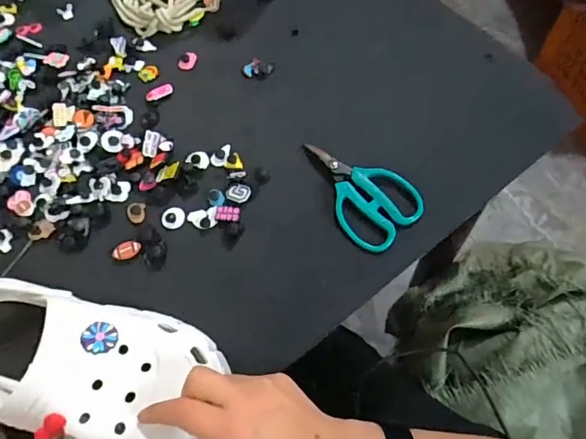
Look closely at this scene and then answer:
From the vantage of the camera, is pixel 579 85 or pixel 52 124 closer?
pixel 52 124

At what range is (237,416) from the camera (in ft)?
1.04

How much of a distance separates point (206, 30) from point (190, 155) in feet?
0.65

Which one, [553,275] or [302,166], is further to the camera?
[553,275]

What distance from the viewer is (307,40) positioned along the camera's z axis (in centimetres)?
58.8

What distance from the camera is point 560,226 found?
1.19 m

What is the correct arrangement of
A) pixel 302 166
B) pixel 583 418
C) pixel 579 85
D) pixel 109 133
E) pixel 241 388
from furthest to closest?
pixel 579 85 > pixel 583 418 > pixel 109 133 > pixel 302 166 > pixel 241 388

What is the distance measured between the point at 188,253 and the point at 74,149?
195mm

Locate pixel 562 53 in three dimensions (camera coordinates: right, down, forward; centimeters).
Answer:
(78.0, -48.0, 128.4)

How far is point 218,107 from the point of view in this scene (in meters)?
0.56

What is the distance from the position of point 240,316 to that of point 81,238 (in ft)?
0.66

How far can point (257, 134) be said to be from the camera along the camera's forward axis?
0.54 metres

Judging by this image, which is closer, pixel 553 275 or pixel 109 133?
pixel 109 133

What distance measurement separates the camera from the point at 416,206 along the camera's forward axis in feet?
1.53

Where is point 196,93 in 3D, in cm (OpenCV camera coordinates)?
(-11.8, -15.6, 57.7)

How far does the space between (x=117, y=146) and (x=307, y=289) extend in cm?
28.6

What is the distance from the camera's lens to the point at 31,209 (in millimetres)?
533

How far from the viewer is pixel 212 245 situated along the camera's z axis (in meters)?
0.49

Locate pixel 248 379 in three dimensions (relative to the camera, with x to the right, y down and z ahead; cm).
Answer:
(-3.3, 11.8, 34.3)

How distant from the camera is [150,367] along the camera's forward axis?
376mm

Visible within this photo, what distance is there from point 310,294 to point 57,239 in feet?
0.93

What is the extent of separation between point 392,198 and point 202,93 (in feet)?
0.89

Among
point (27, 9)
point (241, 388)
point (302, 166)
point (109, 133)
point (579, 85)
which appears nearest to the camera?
point (241, 388)
